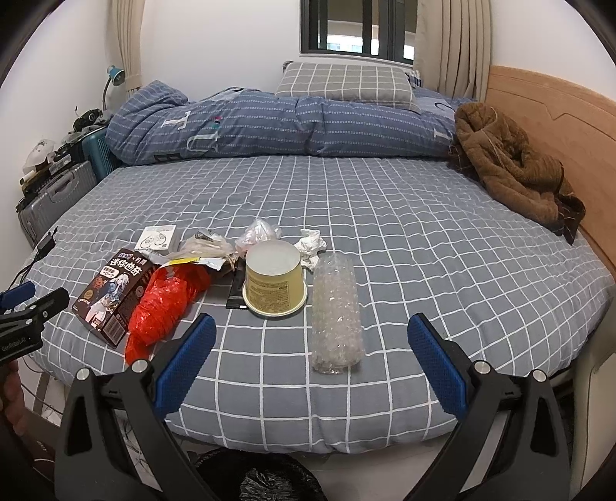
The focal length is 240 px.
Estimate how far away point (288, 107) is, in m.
0.743
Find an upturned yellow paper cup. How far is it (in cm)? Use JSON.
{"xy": [275, 281], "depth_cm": 26.0}
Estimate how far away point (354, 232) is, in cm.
44.0
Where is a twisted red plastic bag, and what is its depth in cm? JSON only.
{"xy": [166, 305], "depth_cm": 25.1}
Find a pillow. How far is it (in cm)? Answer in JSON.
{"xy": [347, 85], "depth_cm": 83.6}
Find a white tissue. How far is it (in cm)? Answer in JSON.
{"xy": [312, 245], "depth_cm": 36.3}
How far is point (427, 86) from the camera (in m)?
0.978
